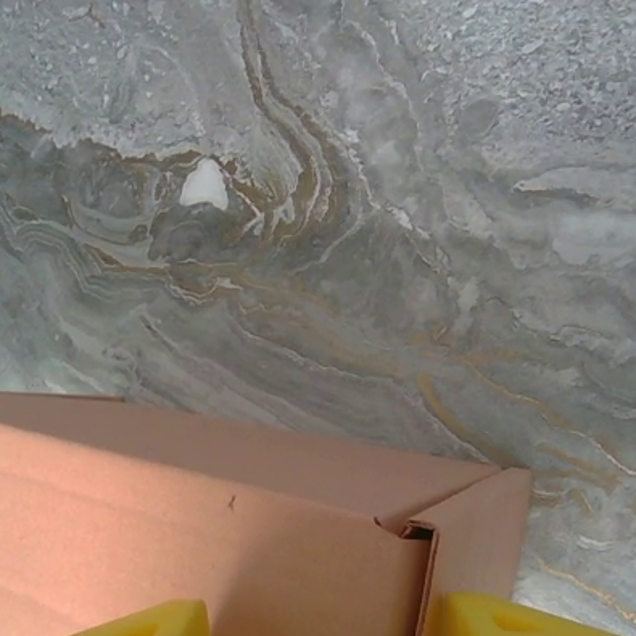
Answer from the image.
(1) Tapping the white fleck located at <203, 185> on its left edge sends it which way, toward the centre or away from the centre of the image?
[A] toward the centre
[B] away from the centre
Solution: A
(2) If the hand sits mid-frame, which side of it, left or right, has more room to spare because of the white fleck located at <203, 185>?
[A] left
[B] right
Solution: B
